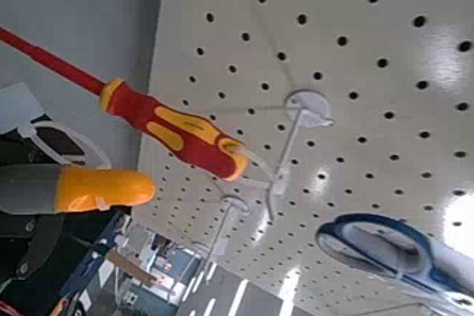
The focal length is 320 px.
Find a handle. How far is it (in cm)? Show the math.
Pixel: (186, 132)
Endpoints: (101, 93), (245, 165)
Size in pixels = sqrt((245 - 101)**2 + (165 - 93)**2) = 161 px
Actual size ~ 9.9 cm
Distance = focal length * actual size / size in pixels = 320 * 9.9 / 161 = 19.7 cm
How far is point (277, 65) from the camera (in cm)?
22.8
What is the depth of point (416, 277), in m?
0.198
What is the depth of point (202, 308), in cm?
359.6
